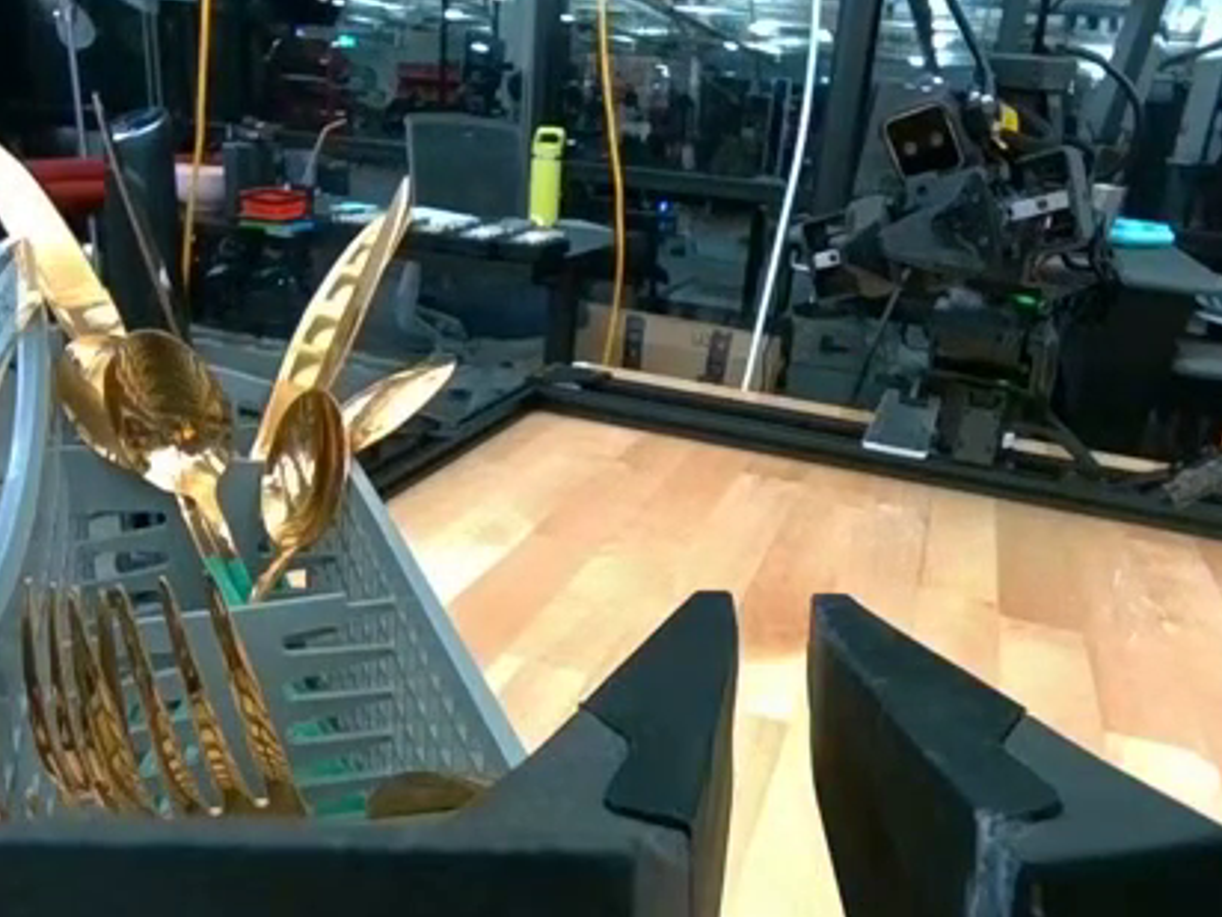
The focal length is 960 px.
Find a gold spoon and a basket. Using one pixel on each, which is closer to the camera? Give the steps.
Gold spoon: at (309, 461), depth ≈ 32.4 cm
Basket: at (384, 701), depth ≈ 27.0 cm
Depths: 27.0 < 32.4
Answer: basket
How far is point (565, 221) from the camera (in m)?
2.720
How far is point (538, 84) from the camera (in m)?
3.315
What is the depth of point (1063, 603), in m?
0.576
